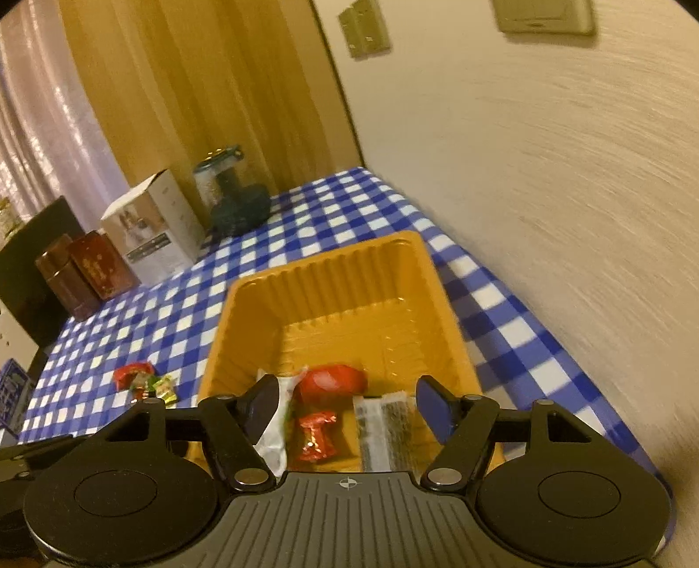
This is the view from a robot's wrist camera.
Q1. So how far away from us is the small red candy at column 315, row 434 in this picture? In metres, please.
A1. 0.240 m

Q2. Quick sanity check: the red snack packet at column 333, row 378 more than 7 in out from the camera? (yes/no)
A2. Yes

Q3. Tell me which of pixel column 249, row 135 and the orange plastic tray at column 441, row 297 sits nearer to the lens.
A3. The orange plastic tray at column 441, row 297

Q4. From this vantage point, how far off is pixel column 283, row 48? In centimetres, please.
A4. 54.0 cm

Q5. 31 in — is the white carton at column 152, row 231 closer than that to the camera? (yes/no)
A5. Yes

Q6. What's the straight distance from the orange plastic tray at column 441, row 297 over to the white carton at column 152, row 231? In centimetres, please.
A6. 53.5 cm

